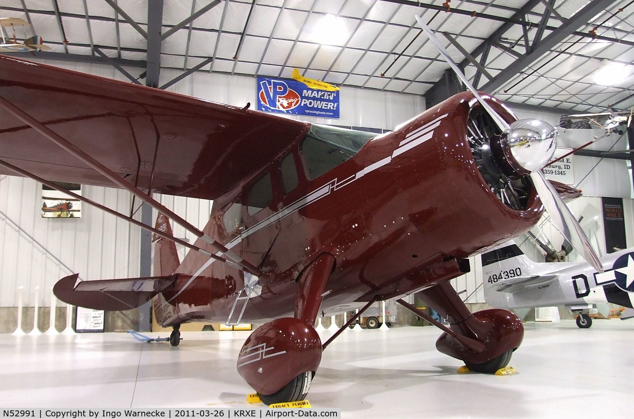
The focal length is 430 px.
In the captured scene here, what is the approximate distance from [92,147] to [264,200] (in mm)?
1749

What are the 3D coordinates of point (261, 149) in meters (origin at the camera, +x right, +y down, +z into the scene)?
(-0.56, -0.61, 4.36)

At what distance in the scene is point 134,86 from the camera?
3.53 m

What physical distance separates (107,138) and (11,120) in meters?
0.77

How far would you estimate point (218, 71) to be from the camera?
15.5 meters

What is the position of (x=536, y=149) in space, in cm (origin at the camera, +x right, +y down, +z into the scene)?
(145, -39, 285)

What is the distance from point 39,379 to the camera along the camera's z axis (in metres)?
4.05

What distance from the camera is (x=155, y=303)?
8047 millimetres

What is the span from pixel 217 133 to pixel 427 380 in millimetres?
2964

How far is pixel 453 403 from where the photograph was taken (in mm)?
2895

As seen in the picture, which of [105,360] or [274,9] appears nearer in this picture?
[105,360]

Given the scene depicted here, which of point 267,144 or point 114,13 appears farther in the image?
point 114,13

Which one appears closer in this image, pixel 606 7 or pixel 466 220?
pixel 466 220

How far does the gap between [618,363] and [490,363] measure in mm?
1820

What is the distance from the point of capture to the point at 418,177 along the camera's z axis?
3068 millimetres

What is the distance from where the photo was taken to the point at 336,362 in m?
5.43

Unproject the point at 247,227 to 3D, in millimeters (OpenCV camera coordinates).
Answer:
(-770, 204, 4816)

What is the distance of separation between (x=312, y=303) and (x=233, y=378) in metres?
1.43

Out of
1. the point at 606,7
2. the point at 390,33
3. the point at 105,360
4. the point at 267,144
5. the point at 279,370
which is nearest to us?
the point at 279,370

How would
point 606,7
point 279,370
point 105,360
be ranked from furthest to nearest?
point 606,7
point 105,360
point 279,370

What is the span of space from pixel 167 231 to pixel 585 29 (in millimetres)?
14338

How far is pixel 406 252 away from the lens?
333 centimetres

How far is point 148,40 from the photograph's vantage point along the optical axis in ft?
37.7
